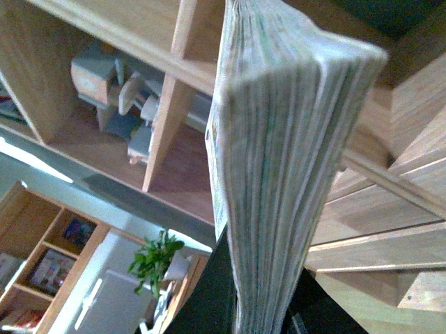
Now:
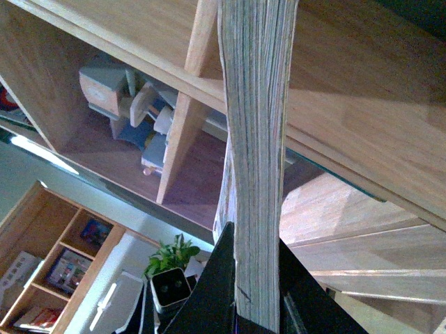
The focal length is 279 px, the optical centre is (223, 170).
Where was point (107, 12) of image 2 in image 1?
[104, 4]
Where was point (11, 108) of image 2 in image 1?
[1, 100]
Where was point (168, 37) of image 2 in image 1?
[156, 26]
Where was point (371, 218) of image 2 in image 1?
[333, 186]
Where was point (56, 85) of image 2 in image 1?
[46, 77]
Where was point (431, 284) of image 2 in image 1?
[388, 248]
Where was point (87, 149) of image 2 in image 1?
[74, 141]
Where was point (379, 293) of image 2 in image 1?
[348, 266]
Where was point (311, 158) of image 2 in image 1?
hidden
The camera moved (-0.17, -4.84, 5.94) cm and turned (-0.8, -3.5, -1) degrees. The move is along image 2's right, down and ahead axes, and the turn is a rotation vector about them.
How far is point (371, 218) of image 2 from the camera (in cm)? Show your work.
In image 1: (333, 186)
Lens distortion: small
With the camera's turn undone = (333, 186) rotated by (0.8, 3.5, 1) degrees = (353, 185)
Shift in y = 185 - 218 = -33 px
Pixels from centre = 185 - 170 = 15 px
Depth = (focal length · move down - pixels from centre · move ahead) / shift = (279 · (-4.84) - 15 · 5.94) / (-33) = (-1350.36 - 89.1) / (-33) = -1439.46 / (-33) = 43.6 cm
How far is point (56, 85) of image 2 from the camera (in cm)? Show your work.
In image 1: (46, 77)
Lens distortion: small
With the camera's turn undone = (46, 77) rotated by (0.8, 3.5, 1) degrees = (70, 73)
Shift in x = 70 - 56 = 14 px
Pixels from centre = 70 - 223 = -153 px
Depth = (focal length · move right - pixels from centre · move ahead) / shift = (279 · (-0.17) - (-153) · 5.94) / 14 = (-47.43 - (-908.82)) / 14 = 861.39 / 14 = 61.5 cm
